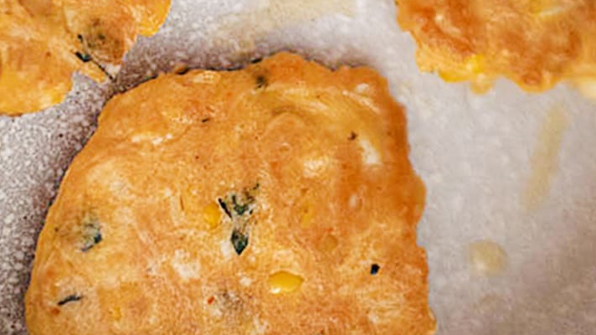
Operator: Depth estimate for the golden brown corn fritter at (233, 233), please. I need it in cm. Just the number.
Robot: 32.4
